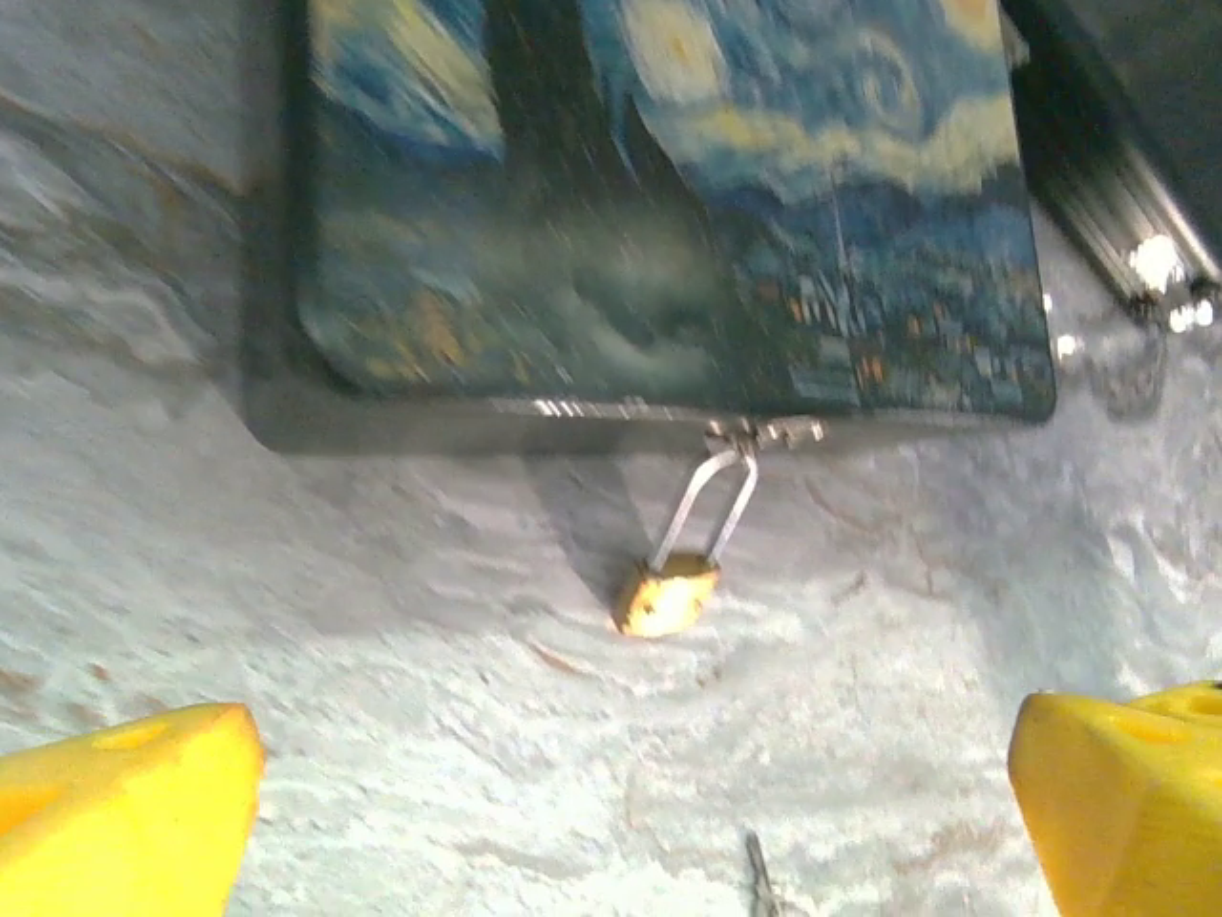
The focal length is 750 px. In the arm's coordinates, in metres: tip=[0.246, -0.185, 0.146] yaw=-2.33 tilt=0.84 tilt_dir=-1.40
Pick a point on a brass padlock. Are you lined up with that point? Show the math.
Brass padlock: pixel (663, 600)
Going straight down, the gripper lands at: (357, 669)
Error right in the image ≈ 0.087 m
Error up in the image ≈ 0.018 m
Image right, in the arm's axes = (cos(yaw), sin(yaw)) = (cos(-2.33), sin(-2.33)) = (-0.688, -0.725)
Image up, in the arm's axes = (-sin(yaw), cos(yaw)) = (0.725, -0.688)
Move = error right × image right + error up × image up = 0.087 × (-0.688, -0.725) + 0.018 × (0.725, -0.688) = (-0.047, -0.075) m
Goal = tip + move = (0.246, -0.185) + (-0.047, -0.075) = (0.199, -0.260) m
Length of the move = √((-0.047)² + (-0.075)²) = 0.089 m
Lined up (within 0.02 m)? 0.089 ≥ 0.02, so no
